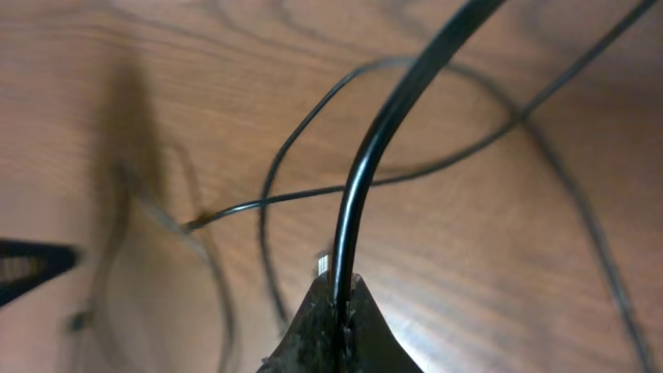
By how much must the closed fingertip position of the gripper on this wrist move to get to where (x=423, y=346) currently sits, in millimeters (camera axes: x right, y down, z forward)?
(62, 71, 124)

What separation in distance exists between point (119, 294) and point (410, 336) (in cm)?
28.6

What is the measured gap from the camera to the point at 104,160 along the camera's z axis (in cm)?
36.9

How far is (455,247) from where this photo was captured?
8.62 inches

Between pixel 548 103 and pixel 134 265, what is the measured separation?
0.38 metres

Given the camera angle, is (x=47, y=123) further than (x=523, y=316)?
Yes

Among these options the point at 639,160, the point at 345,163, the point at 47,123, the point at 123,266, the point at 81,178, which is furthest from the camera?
the point at 47,123

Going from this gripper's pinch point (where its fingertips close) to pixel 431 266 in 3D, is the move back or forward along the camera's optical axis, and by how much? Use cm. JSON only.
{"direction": "forward", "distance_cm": 12.8}

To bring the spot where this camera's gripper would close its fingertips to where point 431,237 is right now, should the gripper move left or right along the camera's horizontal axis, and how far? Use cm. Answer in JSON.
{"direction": "right", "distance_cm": 6.9}

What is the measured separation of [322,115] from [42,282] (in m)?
0.25

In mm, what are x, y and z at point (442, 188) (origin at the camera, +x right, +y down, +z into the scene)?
(77, 2, 227)

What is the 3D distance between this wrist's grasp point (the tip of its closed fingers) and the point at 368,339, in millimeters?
36

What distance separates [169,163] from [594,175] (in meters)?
0.34

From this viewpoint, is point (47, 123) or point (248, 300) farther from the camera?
point (47, 123)

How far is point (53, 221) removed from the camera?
39.1 centimetres

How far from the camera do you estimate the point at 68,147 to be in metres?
0.40

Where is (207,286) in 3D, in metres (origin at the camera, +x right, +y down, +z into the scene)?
(-0.105, 0.088, 0.292)

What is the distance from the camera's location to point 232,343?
27.5 cm

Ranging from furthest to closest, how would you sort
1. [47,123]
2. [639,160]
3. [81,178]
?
[47,123] > [81,178] > [639,160]

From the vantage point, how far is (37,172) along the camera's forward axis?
416mm

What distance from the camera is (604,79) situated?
19.8cm

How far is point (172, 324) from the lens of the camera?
0.30 metres

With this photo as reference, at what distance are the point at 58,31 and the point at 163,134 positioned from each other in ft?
0.86

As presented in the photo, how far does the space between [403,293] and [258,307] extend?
11.8 centimetres

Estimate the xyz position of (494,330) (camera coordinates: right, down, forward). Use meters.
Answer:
(0.102, 0.089, 0.204)

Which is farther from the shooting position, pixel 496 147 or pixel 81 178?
pixel 81 178

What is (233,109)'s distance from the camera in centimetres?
30.6
